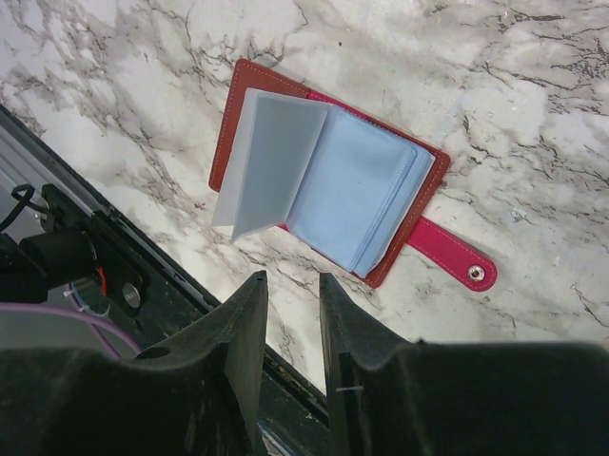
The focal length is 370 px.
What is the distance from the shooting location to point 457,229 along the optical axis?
0.228 metres

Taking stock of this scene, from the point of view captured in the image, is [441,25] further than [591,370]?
Yes

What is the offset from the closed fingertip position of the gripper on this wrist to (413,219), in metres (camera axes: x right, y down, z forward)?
(0.073, -0.026, 0.087)

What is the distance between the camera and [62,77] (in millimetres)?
396

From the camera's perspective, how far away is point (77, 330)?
1.747 feet

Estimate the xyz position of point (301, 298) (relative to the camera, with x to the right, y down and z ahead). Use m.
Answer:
(-0.005, 0.056, 0.307)

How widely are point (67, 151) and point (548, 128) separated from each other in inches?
18.54

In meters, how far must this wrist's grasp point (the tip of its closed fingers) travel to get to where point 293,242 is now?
0.147

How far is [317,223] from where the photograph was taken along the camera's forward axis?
26.7 centimetres

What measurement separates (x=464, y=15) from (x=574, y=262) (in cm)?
14.6

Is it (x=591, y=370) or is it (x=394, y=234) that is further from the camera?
(x=394, y=234)

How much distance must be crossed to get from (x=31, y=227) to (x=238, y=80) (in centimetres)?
43.7

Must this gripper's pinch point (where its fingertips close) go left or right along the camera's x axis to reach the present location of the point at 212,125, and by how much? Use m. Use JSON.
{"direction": "left", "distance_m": 0.072}

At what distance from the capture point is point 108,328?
0.476 meters

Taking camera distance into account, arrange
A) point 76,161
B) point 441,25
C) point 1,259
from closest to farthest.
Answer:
point 441,25
point 1,259
point 76,161

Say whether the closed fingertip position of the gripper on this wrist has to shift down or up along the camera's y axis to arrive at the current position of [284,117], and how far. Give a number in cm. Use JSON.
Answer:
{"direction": "up", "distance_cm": 8.6}

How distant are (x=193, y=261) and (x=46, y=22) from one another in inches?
11.63

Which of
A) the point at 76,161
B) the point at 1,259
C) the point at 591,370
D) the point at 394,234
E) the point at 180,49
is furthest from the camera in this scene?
the point at 76,161

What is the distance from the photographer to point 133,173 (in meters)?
0.376

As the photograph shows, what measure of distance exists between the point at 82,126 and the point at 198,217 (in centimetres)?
18.4

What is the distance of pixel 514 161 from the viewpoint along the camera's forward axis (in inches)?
7.98

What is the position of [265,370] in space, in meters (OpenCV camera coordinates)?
(-0.040, 0.135, 0.359)

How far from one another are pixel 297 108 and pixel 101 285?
0.364m

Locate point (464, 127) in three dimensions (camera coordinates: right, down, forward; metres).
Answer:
(0.089, -0.058, 0.210)

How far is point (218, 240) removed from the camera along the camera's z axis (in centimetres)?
33.9

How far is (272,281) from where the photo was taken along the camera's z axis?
31.8cm

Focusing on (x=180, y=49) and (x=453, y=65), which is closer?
(x=453, y=65)
